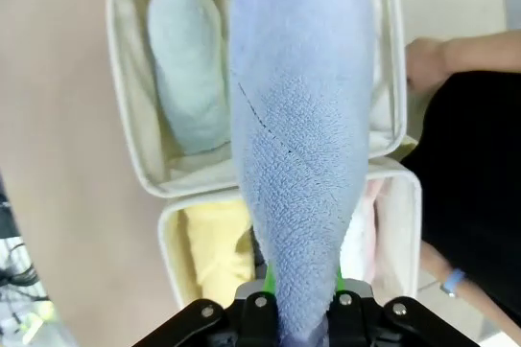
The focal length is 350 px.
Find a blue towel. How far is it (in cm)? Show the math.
Pixel: (301, 32)
Opposite edges: (232, 147), (367, 147)
Span in the image = 367 − 232 = 135 px
True span ≈ 5.5 cm
Depth = focal length × true span / span in the image = 350 × 5.5 / 135 = 14.3 cm
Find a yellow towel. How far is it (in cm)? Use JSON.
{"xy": [218, 225], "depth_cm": 37.9}
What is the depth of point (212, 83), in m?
0.33
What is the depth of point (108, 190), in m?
0.43
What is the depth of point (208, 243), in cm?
38.7
